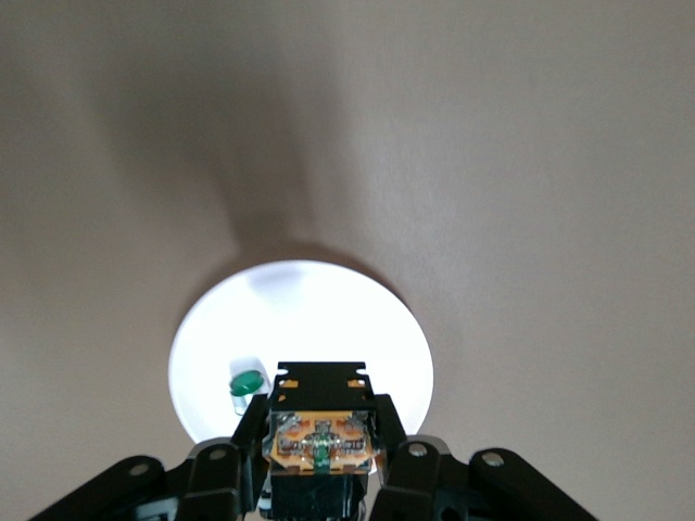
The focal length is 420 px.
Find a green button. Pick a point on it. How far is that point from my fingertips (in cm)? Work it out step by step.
Where the fingertips would meet: at (322, 415), depth ≈ 16.4 cm
Green button: at (247, 382), depth ≈ 28.1 cm
Forward = object depth - fingertip depth = 28.1 - 16.4 = 11.7 cm
Right of the fingertips ≈ -5.8 cm
Down from the fingertips ≈ 2.1 cm
Total distance = sqrt(forward^2 + right^2 + down^2) = sqrt(11.7^2 + (-5.8)^2 + 2.1^2) = 13.2 cm
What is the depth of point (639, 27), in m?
0.25
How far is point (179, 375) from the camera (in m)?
0.29
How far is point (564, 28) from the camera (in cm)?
24.7
